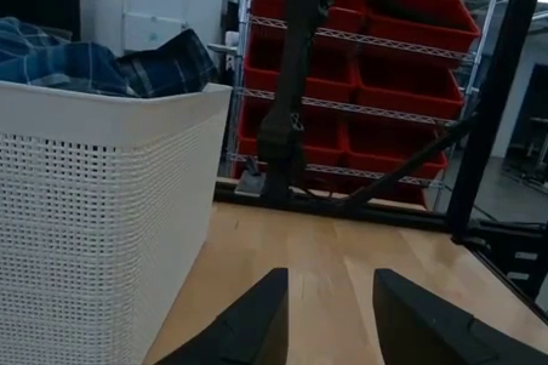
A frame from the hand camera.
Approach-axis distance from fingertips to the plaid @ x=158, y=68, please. 10 inches
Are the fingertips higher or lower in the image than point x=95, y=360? higher
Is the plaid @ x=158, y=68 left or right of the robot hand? left
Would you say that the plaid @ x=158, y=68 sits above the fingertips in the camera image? yes
